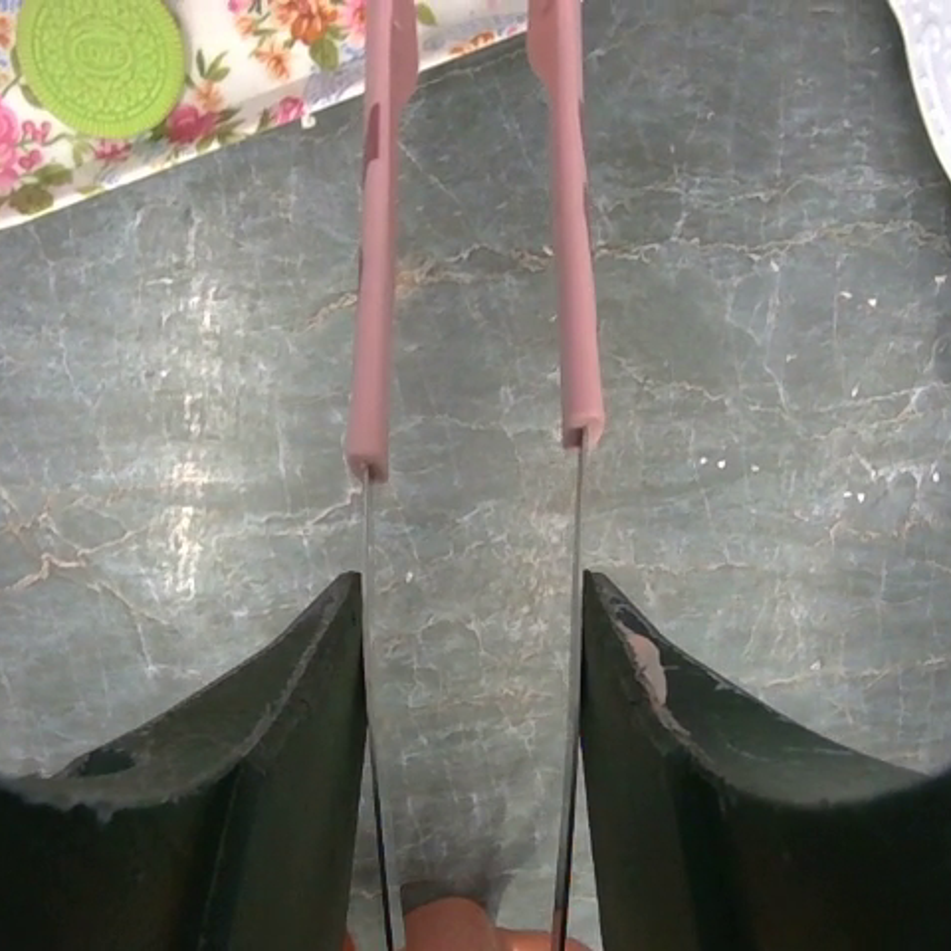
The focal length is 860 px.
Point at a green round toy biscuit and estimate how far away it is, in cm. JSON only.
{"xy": [100, 48], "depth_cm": 23.3}
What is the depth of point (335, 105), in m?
0.257
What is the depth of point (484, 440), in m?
0.300
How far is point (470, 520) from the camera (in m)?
0.309
